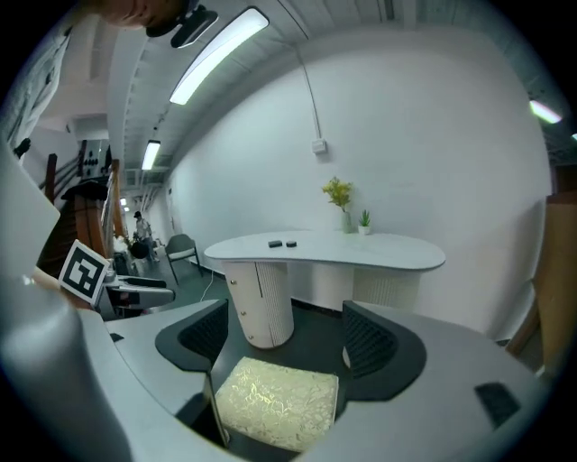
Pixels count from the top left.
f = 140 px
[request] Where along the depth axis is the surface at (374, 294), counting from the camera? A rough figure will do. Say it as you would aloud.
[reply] Seventeen inches
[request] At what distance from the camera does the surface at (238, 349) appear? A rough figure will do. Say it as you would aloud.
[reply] Thirty-one inches
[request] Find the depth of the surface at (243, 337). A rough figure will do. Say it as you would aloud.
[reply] Thirty-five inches
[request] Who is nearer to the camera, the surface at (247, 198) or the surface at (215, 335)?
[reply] The surface at (215, 335)
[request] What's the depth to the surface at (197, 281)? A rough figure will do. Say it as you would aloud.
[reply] Seventy-nine inches
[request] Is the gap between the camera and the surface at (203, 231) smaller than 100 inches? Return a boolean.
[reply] True
